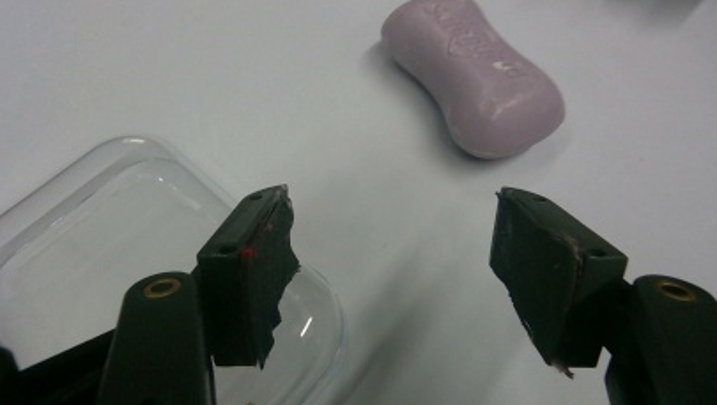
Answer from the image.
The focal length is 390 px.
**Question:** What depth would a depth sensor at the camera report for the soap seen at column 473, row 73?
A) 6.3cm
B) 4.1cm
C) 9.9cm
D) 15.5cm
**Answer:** D

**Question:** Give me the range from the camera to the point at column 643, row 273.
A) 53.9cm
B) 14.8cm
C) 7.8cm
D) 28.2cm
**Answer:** B

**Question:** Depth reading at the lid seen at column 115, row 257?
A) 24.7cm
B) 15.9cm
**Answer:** B

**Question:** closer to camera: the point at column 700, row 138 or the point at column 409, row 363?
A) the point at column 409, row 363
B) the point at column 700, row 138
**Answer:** A

